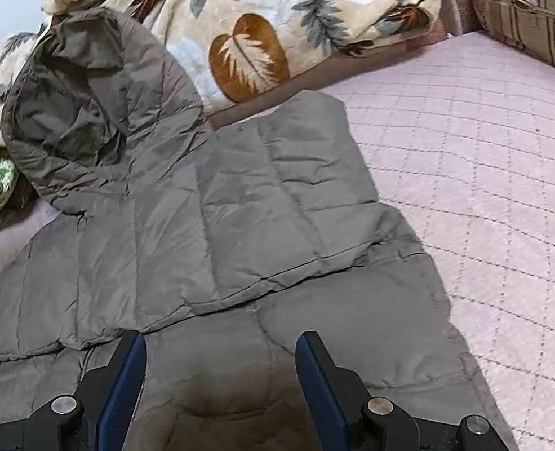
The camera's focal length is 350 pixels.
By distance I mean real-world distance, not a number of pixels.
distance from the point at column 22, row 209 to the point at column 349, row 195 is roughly 0.665 m
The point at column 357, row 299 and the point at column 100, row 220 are 0.292 m apart.
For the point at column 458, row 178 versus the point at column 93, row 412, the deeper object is the point at column 458, row 178.
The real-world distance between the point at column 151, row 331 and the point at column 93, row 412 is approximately 0.180 m.
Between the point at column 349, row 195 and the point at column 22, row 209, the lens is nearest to the point at column 349, row 195.
